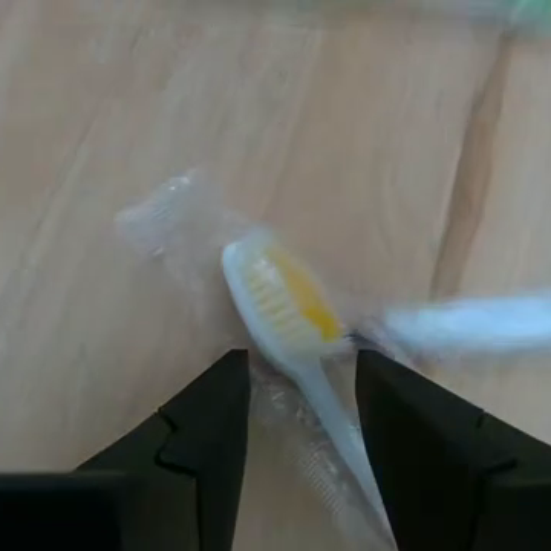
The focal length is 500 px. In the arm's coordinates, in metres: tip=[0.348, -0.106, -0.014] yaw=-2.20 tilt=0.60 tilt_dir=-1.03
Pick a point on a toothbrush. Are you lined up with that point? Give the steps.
Toothbrush: pixel (294, 323)
Spot straight below the gripper: (297, 367)
Error right in the picture: about -0.004 m
Error up in the picture: about 0.008 m
Picture right, in the arm's axes = (cos(yaw), sin(yaw)) = (cos(-2.20), sin(-2.20)) = (-0.589, -0.808)
Picture up, in the arm's axes = (-sin(yaw), cos(yaw)) = (0.808, -0.589)
Move = error right * picture right + error up * picture up = -0.004 * (-0.589, -0.808) + 0.008 * (0.808, -0.589) = (0.009, -0.001) m
Goal = tip + move = (0.348, -0.106) + (0.009, -0.001) = (0.357, -0.107) m
Length of the move = sqrt(0.009^2 + (-0.001)^2) = 0.009 m
Lined up (within 0.02 m)? 0.009 < 0.02, so yes
